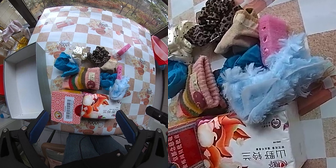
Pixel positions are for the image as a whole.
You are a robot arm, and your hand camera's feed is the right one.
> I'd like to know the distance between the point at [204, 137] and the tissue pack @ [256, 145].
8.8 cm
> Give the depth of the pink sponge @ [273, 37] relative to the camera.
26.4 cm
> ok so the point at [178, 38] and the point at [262, 97], which one is further away from the camera in this shot
the point at [178, 38]
> How far is the tissue pack @ [256, 145] from where the picture was taken?
25.5 cm
